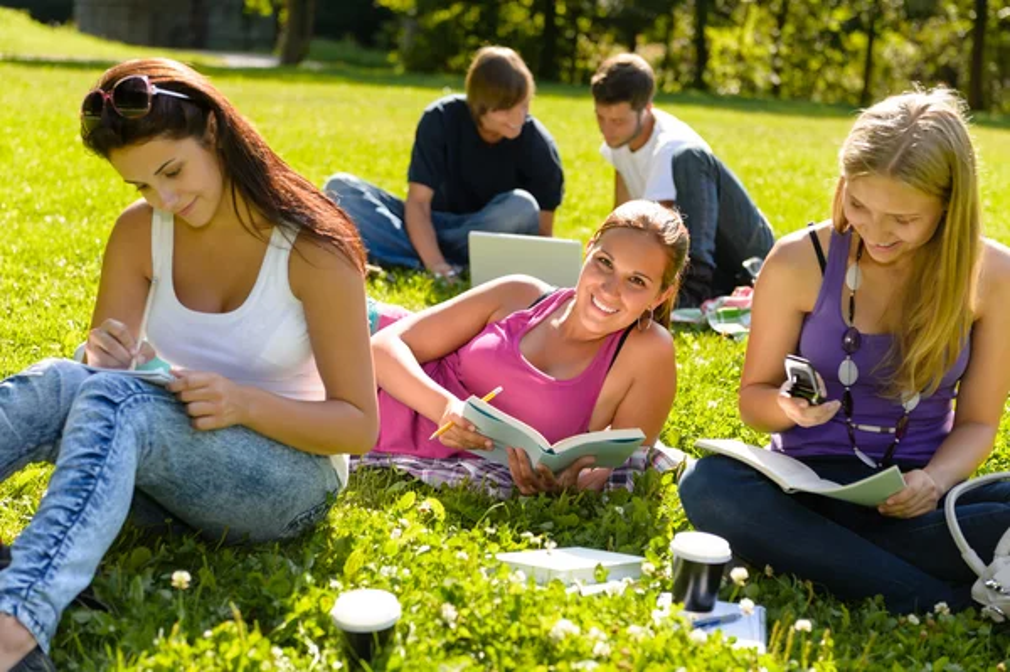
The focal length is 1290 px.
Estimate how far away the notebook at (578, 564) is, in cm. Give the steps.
Opposite edges: (497, 559), (642, 559)
True span across the view ≈ 34.9 cm
Span in pixels = 642 − 497 = 145 px
Depth = focal length × true span ÷ span in pixels = 1290 × 34.9 ÷ 145 = 310.5 cm
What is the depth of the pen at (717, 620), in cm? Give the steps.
Opposite edges: (692, 625), (742, 615)
True span across the view ≈ 11.3 cm
Span in pixels = √((742 − 692)² + (625 − 615)²) = 51 px
Depth = focal length × true span ÷ span in pixels = 1290 × 11.3 ÷ 51 = 285.8 cm
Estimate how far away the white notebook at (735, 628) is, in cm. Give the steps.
Opposite edges: (692, 620), (767, 643)
True span across the view ≈ 17.1 cm
Span in pixels = √((767 − 692)² + (643 − 620)²) = 78 px
Depth = focal length × true span ÷ span in pixels = 1290 × 17.1 ÷ 78 = 282.8 cm
